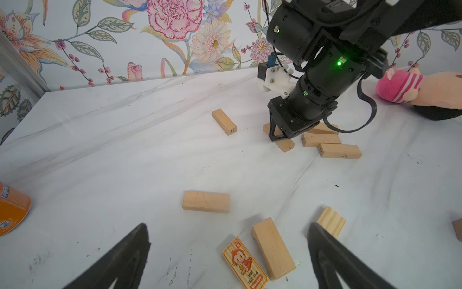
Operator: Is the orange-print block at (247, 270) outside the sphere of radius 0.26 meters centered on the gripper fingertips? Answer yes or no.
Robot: No.
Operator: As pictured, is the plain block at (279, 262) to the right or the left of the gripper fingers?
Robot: Right.
